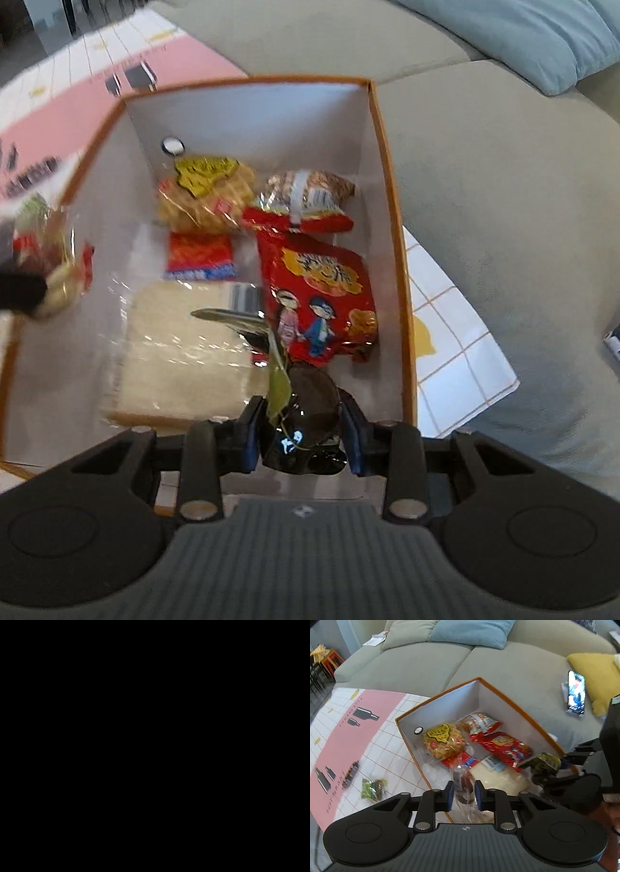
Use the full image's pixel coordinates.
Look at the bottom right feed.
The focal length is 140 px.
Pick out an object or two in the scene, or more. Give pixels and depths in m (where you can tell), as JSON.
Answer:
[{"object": "tiled tablecloth", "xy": [387, 744], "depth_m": 0.378}, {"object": "clear-wrapped dark pastry", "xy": [462, 785]}]

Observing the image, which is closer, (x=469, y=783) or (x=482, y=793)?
(x=482, y=793)

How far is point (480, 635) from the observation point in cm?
54.8

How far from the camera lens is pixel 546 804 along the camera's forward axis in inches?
2.99

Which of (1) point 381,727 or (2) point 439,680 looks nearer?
(1) point 381,727

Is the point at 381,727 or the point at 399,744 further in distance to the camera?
the point at 381,727

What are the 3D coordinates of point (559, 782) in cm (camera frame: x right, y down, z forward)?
(11.4, 4.0, 14.5)

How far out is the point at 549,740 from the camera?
0.771 feet

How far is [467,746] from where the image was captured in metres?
0.348

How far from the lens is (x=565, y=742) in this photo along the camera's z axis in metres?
0.358

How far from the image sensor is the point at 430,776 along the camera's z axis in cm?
32.8

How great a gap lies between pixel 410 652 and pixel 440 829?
0.886 meters

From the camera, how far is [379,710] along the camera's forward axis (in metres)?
0.449

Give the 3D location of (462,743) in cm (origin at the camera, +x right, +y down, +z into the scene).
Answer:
(-0.8, -1.3, 32.7)

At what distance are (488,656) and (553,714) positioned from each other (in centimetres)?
38.7

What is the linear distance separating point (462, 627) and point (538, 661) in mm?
426

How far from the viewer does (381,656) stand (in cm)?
69.8

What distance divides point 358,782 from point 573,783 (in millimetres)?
479
